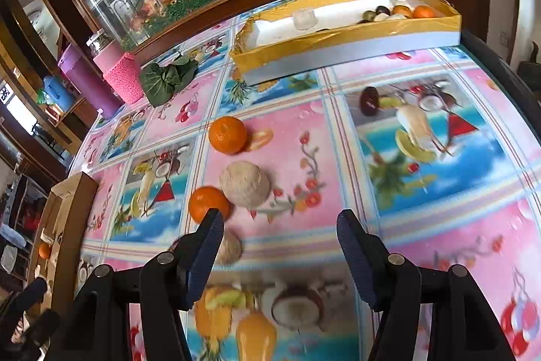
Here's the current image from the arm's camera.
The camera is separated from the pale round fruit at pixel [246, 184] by 16.2 cm.
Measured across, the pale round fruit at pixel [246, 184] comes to 3.9 cm.
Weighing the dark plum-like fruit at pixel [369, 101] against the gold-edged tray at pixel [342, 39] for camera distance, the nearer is the dark plum-like fruit.
